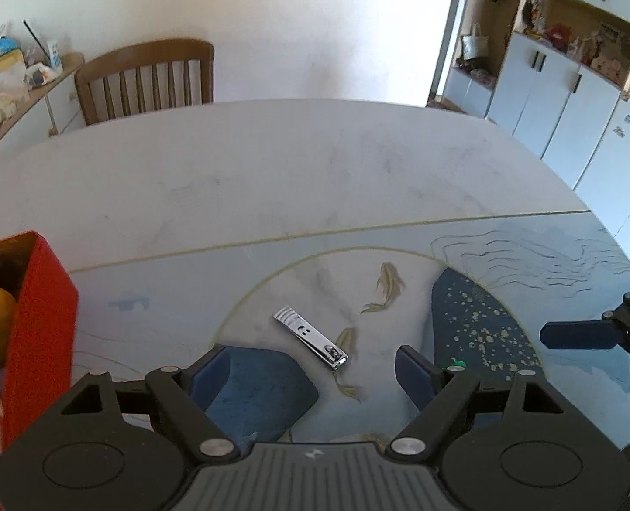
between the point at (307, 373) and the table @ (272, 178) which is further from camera table @ (272, 178)
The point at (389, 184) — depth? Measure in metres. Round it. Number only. 0.33
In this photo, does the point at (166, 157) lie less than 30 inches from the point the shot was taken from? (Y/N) Y
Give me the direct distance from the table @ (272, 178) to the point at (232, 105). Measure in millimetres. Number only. 203
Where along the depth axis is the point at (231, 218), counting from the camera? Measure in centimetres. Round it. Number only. 27
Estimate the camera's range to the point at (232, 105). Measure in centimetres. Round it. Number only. 43
